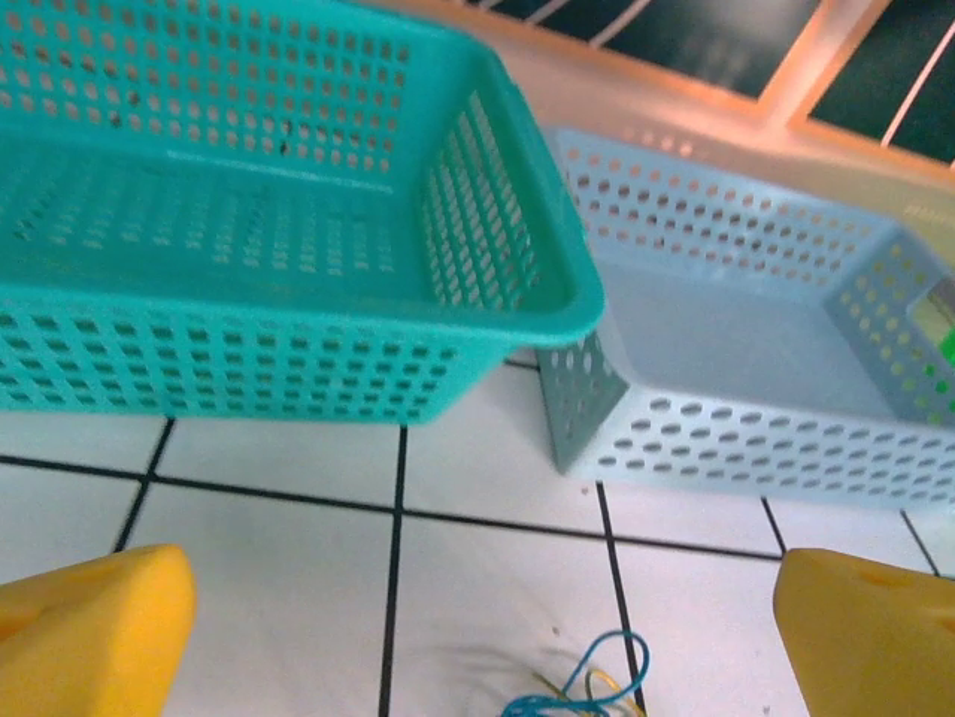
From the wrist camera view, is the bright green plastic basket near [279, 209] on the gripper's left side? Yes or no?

yes

